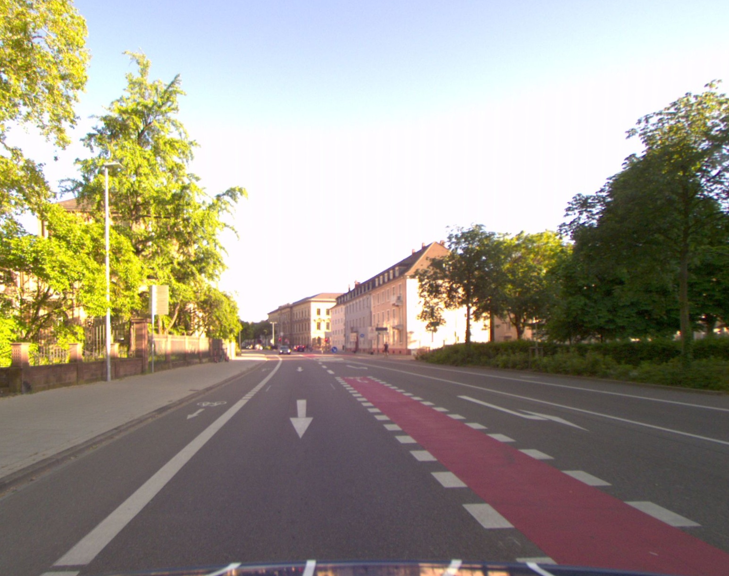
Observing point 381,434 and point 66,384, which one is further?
point 66,384

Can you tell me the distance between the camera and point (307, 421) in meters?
8.70

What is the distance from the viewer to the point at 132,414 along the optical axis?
9.10 metres

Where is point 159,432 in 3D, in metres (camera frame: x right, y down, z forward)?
(-4.01, 2.78, 7.62)

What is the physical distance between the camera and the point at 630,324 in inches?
1124

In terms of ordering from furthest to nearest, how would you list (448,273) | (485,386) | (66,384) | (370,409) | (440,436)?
(448,273) > (485,386) > (66,384) > (370,409) > (440,436)

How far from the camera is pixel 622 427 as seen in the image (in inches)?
330

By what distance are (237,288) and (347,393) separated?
1059 inches

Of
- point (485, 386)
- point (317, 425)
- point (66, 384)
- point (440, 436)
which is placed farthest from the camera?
point (485, 386)

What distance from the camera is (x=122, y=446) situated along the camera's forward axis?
6.49 metres

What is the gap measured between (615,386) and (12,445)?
19.3 m

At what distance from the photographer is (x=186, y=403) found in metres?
11.3

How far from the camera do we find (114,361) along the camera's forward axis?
16.7 metres

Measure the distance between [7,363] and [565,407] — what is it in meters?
17.4

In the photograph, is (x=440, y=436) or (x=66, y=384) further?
(x=66, y=384)

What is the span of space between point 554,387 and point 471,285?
689 inches

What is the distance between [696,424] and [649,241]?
9.04 m

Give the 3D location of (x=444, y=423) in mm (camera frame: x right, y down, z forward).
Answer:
(1559, 2756, 8691)

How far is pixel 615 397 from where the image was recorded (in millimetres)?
13349

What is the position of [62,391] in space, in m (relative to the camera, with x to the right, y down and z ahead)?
(-9.97, 3.34, 12.67)

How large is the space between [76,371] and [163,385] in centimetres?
305

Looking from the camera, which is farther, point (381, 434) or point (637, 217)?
point (637, 217)

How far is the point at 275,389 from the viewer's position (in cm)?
1503
